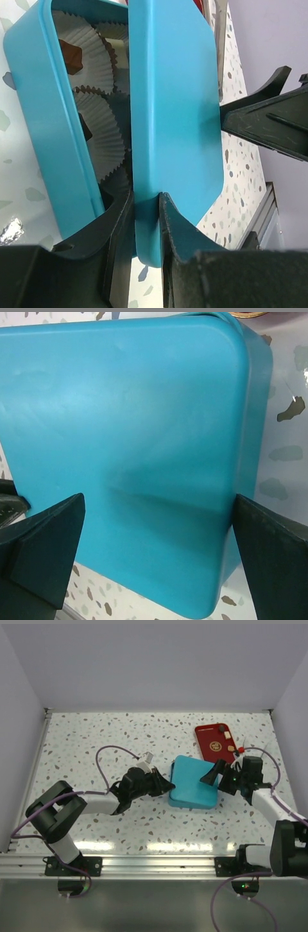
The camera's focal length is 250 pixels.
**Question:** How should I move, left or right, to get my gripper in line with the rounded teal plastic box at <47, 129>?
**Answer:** left

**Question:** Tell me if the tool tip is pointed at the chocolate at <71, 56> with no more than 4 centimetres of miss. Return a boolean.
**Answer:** false

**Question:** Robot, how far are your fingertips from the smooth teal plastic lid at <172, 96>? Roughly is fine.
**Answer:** 6 centimetres

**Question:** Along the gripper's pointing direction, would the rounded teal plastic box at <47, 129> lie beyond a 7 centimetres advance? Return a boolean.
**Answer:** false

